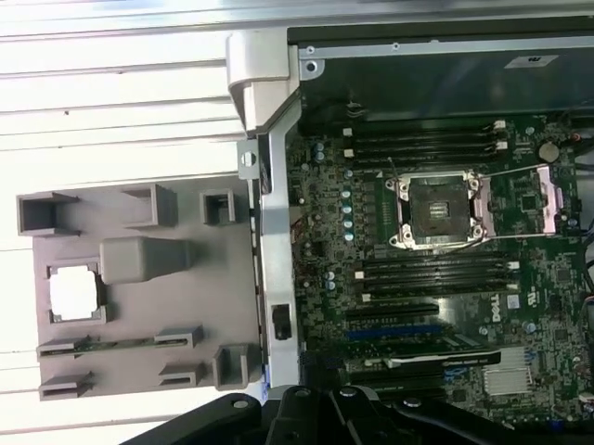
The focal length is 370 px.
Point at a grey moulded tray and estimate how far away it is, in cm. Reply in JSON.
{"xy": [163, 305], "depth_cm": 36.3}
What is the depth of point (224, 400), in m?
0.107
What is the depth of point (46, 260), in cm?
36.1
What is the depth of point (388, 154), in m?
0.363
